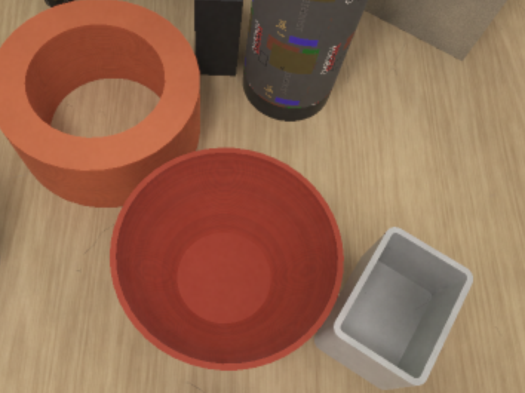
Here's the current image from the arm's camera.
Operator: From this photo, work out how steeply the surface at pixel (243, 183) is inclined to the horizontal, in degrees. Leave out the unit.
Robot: 63
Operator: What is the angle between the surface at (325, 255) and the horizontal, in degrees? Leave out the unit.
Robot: 71
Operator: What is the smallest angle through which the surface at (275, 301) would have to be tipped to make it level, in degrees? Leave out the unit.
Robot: 50
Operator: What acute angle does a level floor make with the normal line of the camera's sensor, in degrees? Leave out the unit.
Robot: 64
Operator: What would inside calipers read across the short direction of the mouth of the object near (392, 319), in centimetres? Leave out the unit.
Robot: 4.3
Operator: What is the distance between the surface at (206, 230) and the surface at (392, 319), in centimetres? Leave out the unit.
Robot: 11.9
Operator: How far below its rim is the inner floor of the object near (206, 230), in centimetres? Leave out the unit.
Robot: 4.8
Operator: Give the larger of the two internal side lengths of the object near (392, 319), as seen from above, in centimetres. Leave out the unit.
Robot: 6.1
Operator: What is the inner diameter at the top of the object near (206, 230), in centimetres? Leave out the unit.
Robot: 10.6
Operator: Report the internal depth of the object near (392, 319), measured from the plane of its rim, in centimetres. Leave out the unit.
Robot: 4.1
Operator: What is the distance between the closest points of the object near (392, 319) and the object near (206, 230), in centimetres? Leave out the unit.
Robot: 0.7
